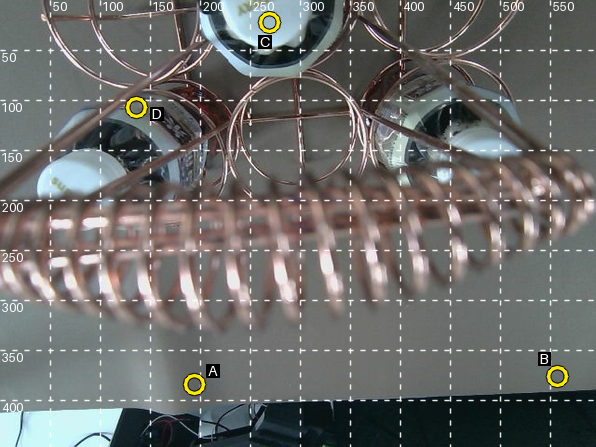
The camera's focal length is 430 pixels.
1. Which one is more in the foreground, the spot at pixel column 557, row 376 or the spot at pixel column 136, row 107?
The spot at pixel column 136, row 107
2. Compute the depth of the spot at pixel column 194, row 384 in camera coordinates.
490 mm
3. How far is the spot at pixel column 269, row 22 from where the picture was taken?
151 mm
